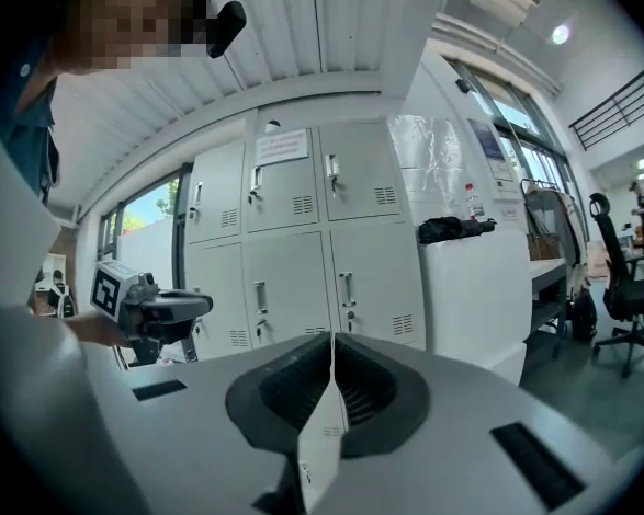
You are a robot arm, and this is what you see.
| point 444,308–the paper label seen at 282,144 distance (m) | 0.887 |
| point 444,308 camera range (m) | 0.474 |
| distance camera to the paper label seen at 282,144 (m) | 0.595 |
